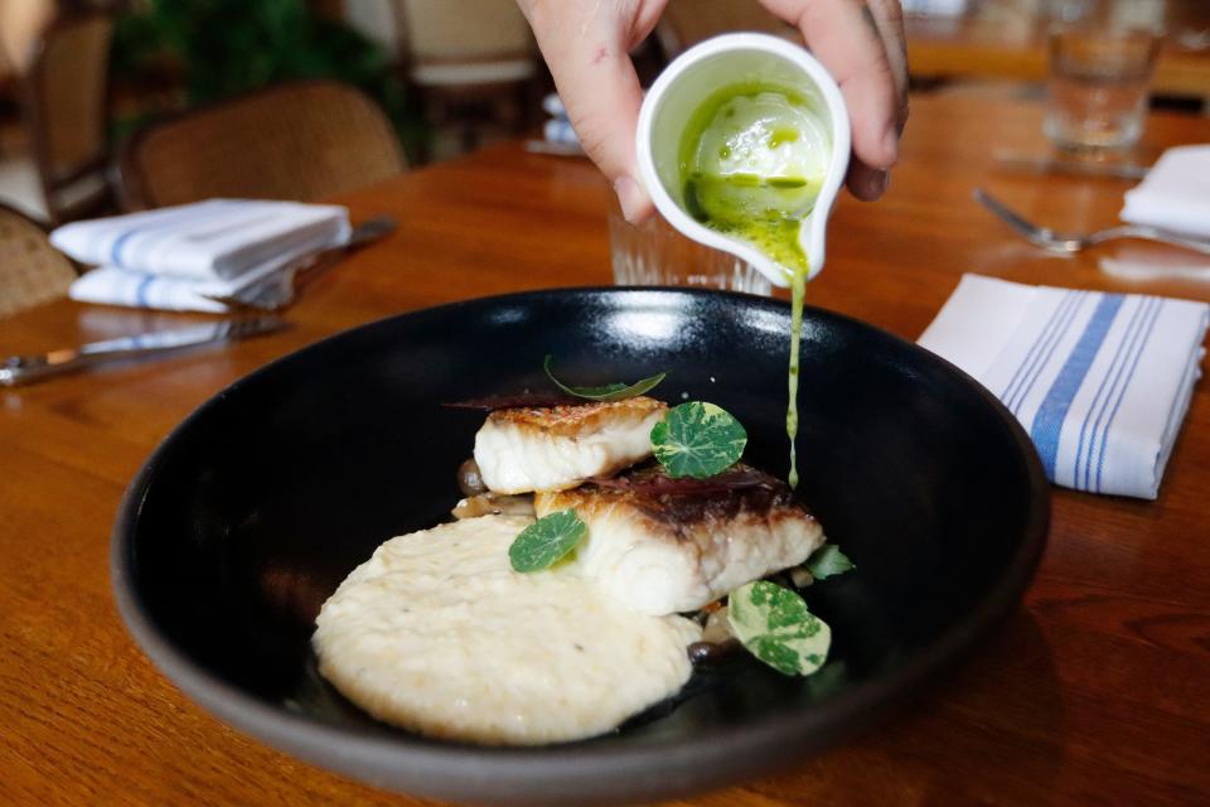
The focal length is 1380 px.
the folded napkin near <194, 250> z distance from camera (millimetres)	745
